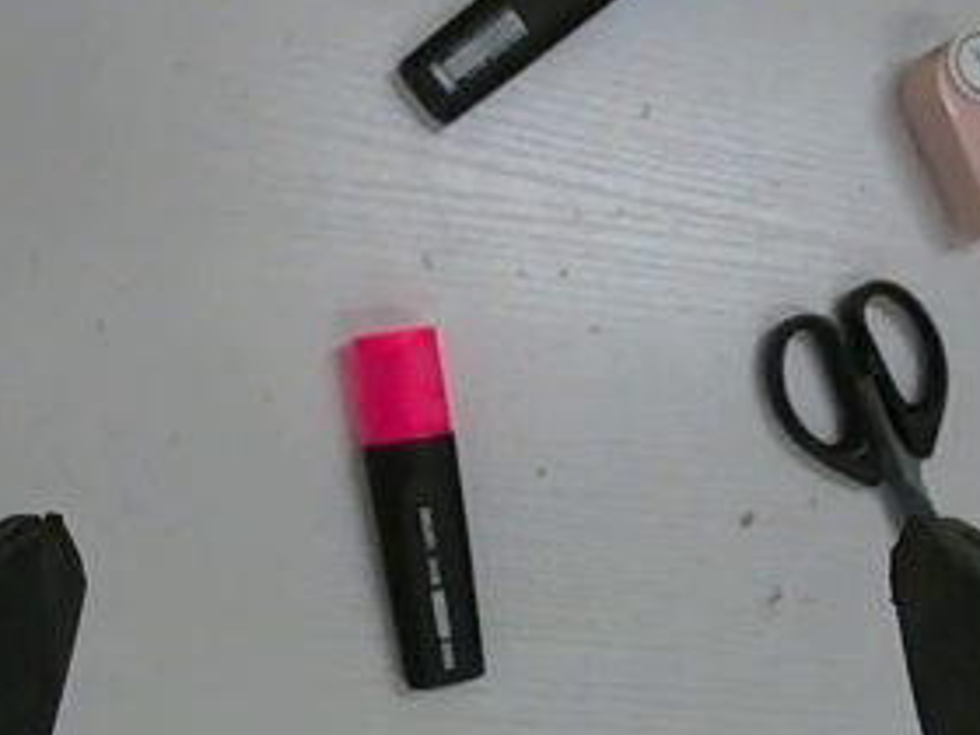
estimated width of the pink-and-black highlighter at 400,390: 2.5 cm
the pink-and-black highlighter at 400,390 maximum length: 10.2 cm
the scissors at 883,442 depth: 45.0 cm
